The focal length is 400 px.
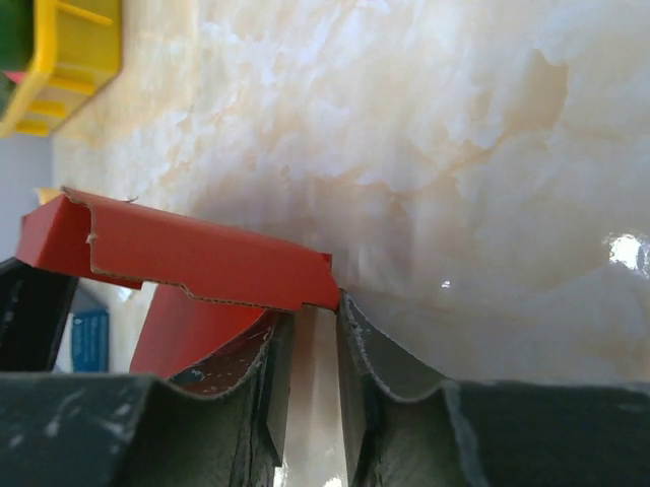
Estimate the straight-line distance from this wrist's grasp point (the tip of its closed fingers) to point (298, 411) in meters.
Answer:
0.061

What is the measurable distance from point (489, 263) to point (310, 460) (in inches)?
4.68

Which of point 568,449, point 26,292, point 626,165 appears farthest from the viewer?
point 26,292

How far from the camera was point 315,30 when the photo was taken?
0.165 meters

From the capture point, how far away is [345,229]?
6.08 inches

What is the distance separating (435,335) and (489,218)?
4.0 cm

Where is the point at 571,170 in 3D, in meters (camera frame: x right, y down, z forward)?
(0.061, -0.019, 0.098)

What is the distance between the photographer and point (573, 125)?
3.83 inches

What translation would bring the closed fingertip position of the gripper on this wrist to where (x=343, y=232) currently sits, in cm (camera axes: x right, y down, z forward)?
(1.1, -2.6, 0.6)

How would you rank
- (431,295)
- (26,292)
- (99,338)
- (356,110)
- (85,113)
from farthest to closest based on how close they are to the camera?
(85,113), (99,338), (26,292), (356,110), (431,295)

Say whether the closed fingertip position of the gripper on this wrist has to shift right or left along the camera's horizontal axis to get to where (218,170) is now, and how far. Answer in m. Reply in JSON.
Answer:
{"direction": "left", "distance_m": 0.056}

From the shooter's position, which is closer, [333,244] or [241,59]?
[333,244]

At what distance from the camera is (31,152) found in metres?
0.597

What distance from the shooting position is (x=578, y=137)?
0.096 metres

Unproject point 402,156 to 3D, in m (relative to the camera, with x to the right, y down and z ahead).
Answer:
(0.026, -0.030, 0.134)

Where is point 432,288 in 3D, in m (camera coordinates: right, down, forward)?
(0.034, 0.013, 0.127)

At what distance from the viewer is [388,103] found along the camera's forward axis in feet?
0.453

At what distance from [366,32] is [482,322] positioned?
0.109 m

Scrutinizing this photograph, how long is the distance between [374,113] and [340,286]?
66 millimetres

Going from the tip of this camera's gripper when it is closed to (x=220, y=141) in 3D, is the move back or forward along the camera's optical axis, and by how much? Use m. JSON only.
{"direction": "forward", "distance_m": 0.074}

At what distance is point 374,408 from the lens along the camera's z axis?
0.209 feet

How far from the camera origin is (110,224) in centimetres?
10.3

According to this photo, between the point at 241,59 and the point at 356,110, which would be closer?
the point at 356,110

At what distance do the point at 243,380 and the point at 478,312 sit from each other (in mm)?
75

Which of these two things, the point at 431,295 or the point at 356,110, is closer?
the point at 431,295

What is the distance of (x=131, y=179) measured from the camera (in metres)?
0.333

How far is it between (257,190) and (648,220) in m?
0.154
